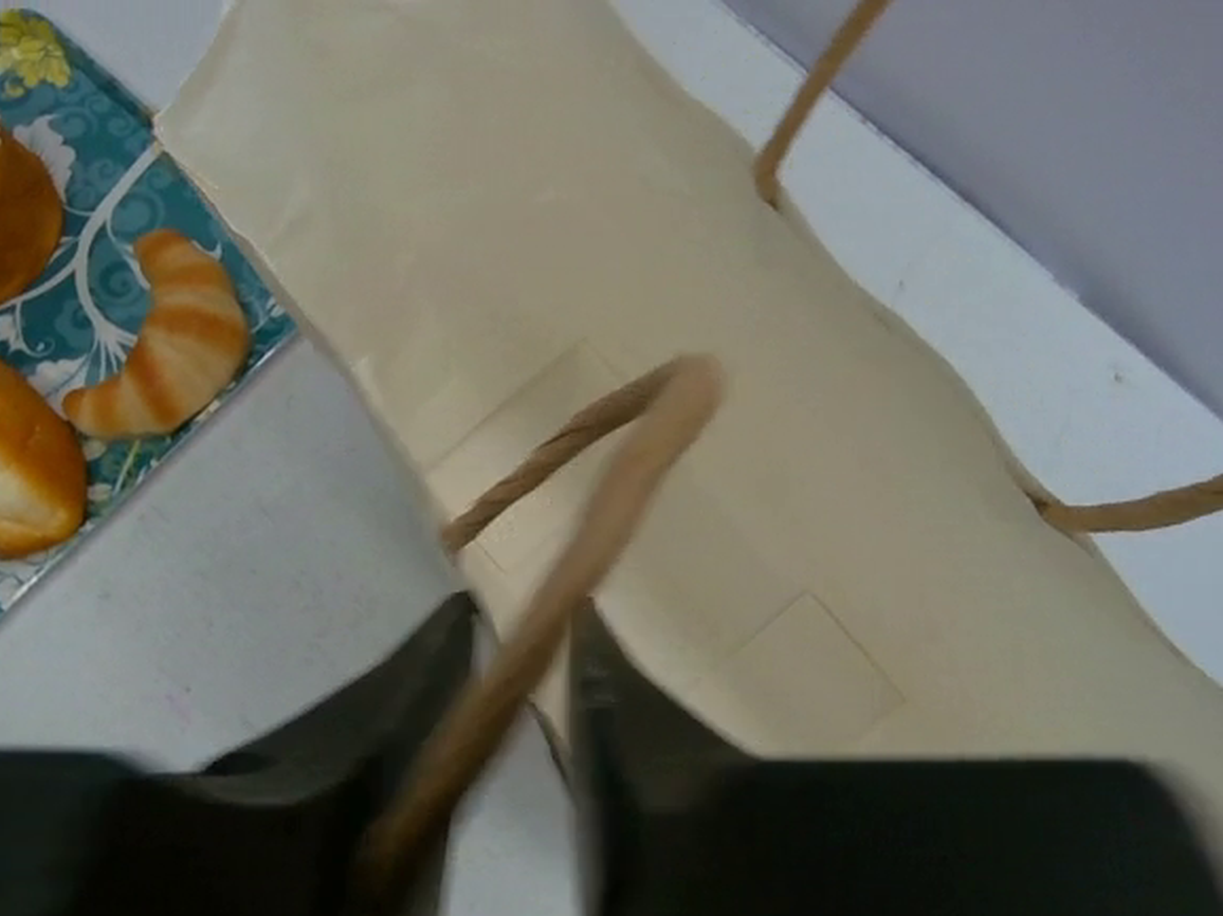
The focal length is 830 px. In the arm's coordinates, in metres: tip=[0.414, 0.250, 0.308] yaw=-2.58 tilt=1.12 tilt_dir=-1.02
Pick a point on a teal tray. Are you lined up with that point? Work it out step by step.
Teal tray: pixel (70, 328)
Going straight down, the gripper lands at: (526, 677)
Gap right in the image ≈ -0.254 m
Gap up in the image ≈ 0.184 m
Image right, in the arm's axes = (cos(yaw), sin(yaw)) = (cos(-2.58), sin(-2.58)) = (-0.846, -0.533)
Image up, in the arm's axes = (-sin(yaw), cos(yaw)) = (0.533, -0.846)
Move = gap right * image right + gap up * image up = -0.254 * (-0.846, -0.533) + 0.184 * (0.533, -0.846) = (0.313, -0.020) m
Goal = tip + move = (0.414, 0.250) + (0.313, -0.020) = (0.727, 0.230) m
Length of the move = sqrt(0.313^2 + (-0.020)^2) = 0.314 m
Lined up (within 0.02 m)? 0.314 >= 0.02, so no
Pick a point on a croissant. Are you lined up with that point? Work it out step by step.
Croissant: pixel (193, 347)
Going straight down, the gripper lands at: (526, 677)
Gap right in the image ≈ -0.170 m
Gap up in the image ≈ 0.159 m
Image right, in the arm's axes = (cos(yaw), sin(yaw)) = (cos(-2.58), sin(-2.58)) = (-0.846, -0.533)
Image up, in the arm's axes = (-sin(yaw), cos(yaw)) = (0.533, -0.846)
Move = gap right * image right + gap up * image up = -0.170 * (-0.846, -0.533) + 0.159 * (0.533, -0.846) = (0.229, -0.044) m
Goal = tip + move = (0.414, 0.250) + (0.229, -0.044) = (0.643, 0.206) m
Length of the move = sqrt(0.229^2 + (-0.044)^2) = 0.233 m
Lined up (within 0.02 m)? 0.233 >= 0.02, so no
